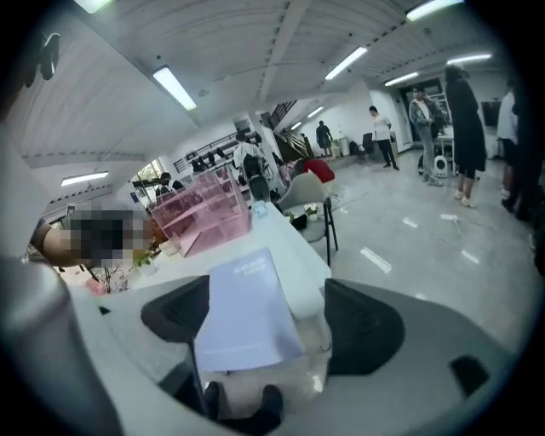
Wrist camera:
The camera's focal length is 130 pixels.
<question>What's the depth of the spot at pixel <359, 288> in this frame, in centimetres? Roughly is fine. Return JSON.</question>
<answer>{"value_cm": 6}</answer>
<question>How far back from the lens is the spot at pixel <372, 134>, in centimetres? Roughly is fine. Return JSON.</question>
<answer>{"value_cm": 323}</answer>
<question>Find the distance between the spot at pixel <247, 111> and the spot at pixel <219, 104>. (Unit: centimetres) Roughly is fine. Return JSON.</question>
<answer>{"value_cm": 89}</answer>
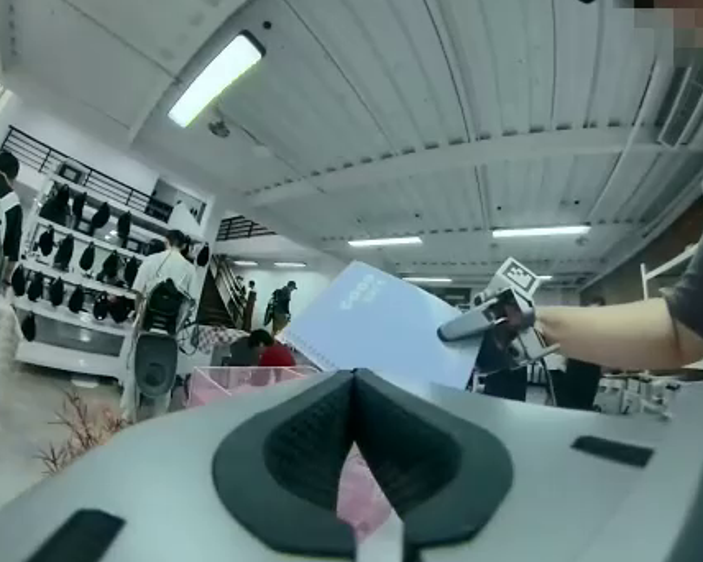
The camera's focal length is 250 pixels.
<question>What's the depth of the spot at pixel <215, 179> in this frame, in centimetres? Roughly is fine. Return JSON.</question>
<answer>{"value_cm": 352}</answer>
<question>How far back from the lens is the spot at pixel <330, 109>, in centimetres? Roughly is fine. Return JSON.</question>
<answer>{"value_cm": 198}</answer>
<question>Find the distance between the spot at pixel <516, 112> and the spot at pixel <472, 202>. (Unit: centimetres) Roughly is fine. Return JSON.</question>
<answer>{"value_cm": 159}</answer>
